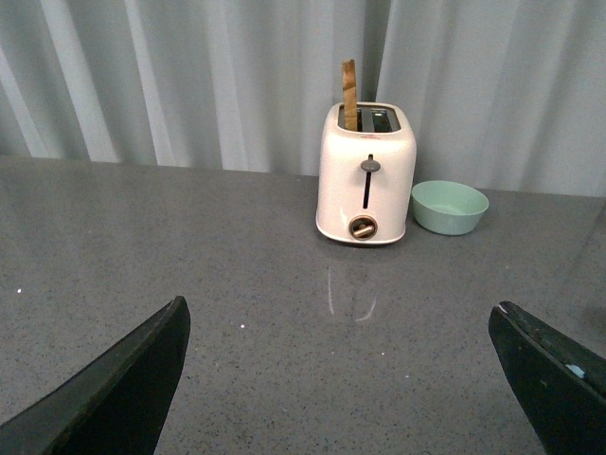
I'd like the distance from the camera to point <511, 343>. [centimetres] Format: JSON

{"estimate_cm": 9.1}

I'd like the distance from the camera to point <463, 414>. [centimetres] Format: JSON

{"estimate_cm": 33.8}

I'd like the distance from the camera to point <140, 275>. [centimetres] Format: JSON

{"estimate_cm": 50.5}

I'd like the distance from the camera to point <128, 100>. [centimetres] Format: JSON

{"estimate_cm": 77.1}

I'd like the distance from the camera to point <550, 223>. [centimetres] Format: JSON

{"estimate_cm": 62.9}

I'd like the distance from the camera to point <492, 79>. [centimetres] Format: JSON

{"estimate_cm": 64.0}

